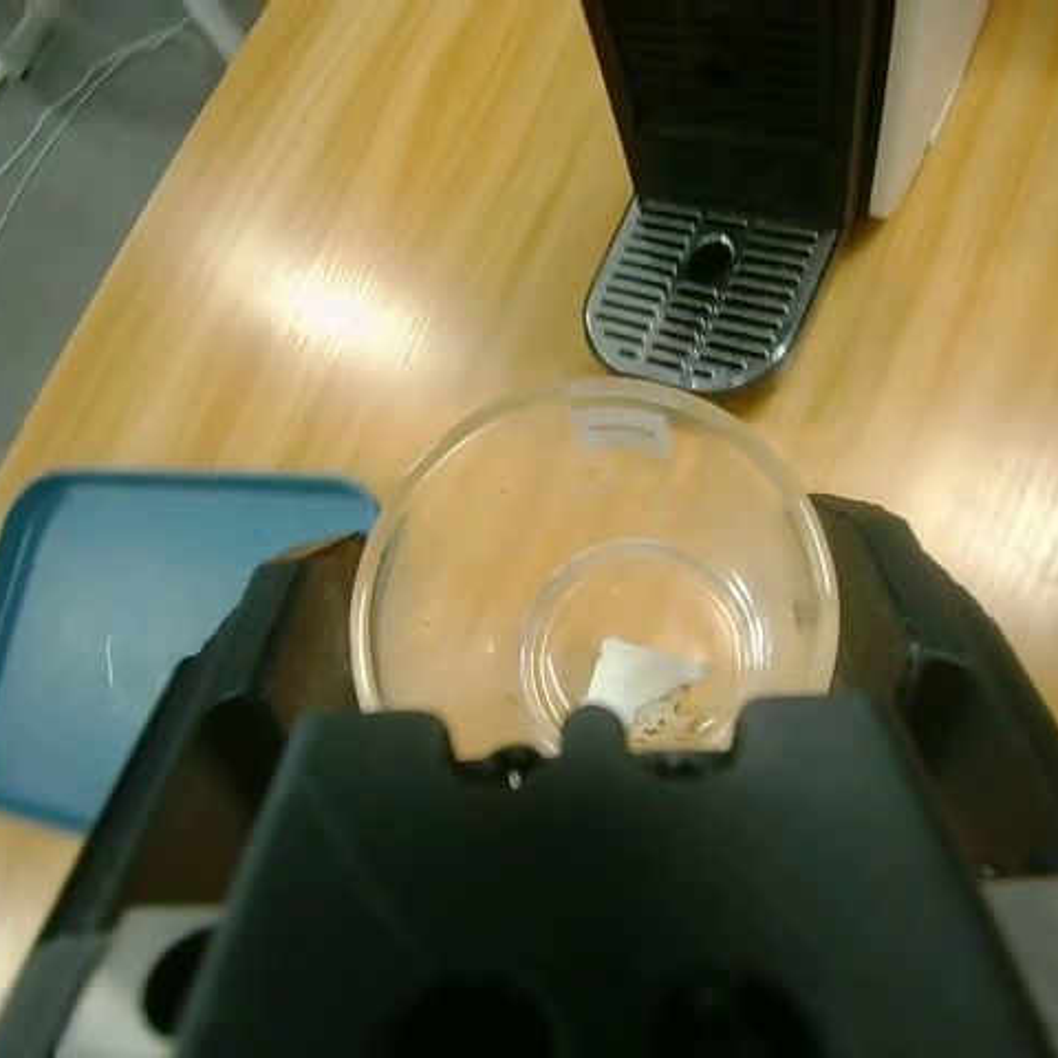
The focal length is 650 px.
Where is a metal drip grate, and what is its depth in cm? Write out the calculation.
Location: (699, 296)
Opposite edges: (599, 279), (802, 319)
Span in pixels = sqrt((802 - 599)**2 + (319 - 279)**2) = 207 px
Real span ~ 8.0 cm
Depth = focal length * real span / span in pixels = 650 * 8.0 / 207 = 25.1 cm
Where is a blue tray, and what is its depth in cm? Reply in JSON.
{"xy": [117, 571], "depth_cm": 32.6}
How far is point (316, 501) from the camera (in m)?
0.303
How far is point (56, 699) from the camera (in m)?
0.319
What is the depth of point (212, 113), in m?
0.401
